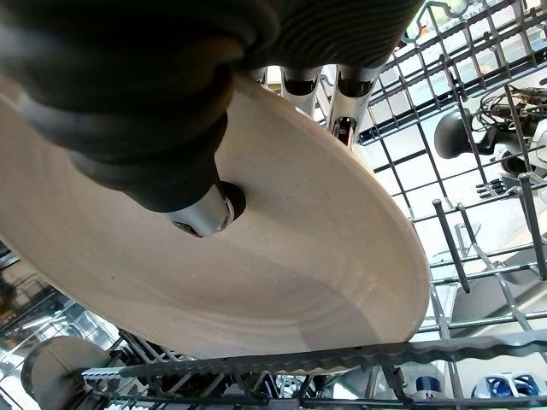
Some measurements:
Relative to the camera, point (219, 329) sits at a depth of 7.7 in.
From point (289, 149) to point (399, 365) it is 4.3 in.
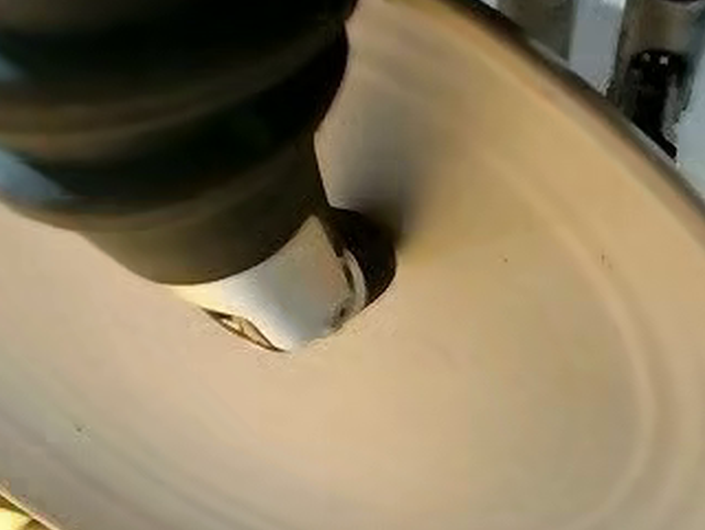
Relative to the camera, point (686, 313) sits at a depth of 3.6 in.
From point (203, 515) to point (170, 381) it is 2.0 in.
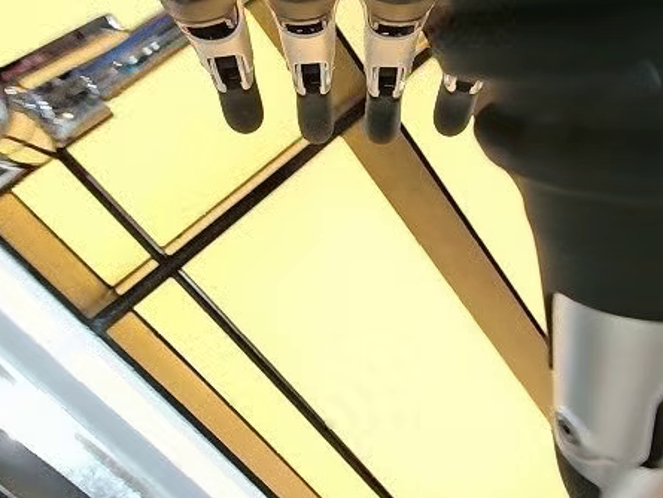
Relative to the camera, point (623, 372) sits at a depth of 2.5 in.
From point (644, 111) to point (623, 372) it is 1.3 in.
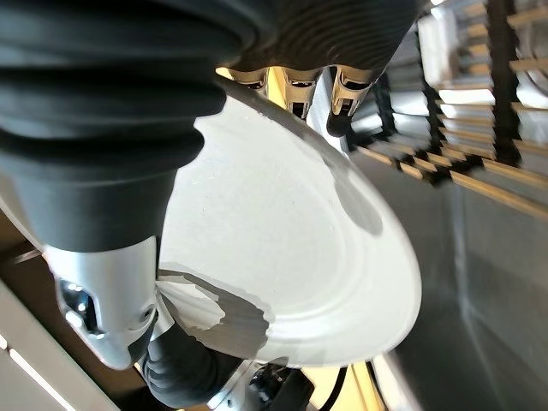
Relative to the camera, point (236, 257) sits at a depth of 7.1 in.
From point (28, 169) to point (277, 337) it is 8.1 in.
